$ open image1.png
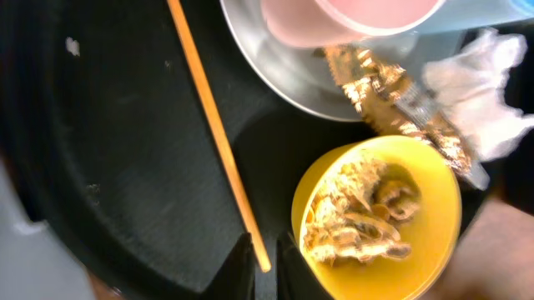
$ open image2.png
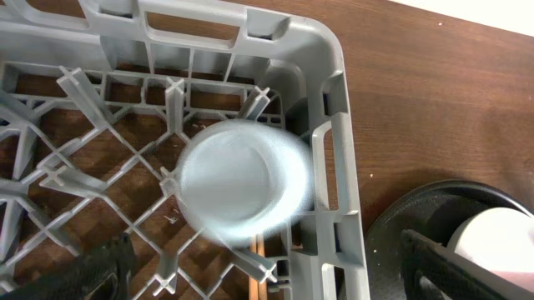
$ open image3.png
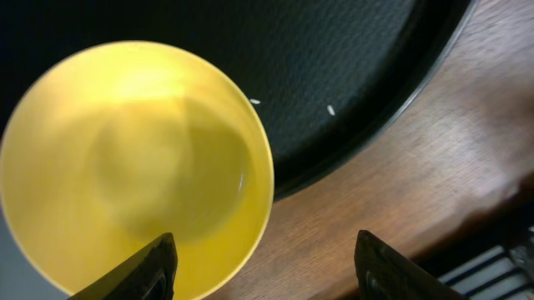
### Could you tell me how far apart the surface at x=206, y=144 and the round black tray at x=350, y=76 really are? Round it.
~10 cm

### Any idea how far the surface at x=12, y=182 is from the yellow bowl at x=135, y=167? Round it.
~6 cm

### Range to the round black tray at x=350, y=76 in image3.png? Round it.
~17 cm

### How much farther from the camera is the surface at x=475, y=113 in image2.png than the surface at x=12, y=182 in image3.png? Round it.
26 cm

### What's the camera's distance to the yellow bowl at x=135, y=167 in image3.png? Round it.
~16 cm

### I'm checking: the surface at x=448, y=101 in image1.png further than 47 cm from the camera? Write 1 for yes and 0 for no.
0

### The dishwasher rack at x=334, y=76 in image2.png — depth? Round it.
~19 cm

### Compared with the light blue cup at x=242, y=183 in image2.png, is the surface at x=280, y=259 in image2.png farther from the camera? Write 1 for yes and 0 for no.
1

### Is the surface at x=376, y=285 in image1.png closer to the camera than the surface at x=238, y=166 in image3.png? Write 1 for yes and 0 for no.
0

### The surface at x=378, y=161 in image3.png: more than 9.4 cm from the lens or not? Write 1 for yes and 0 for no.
1

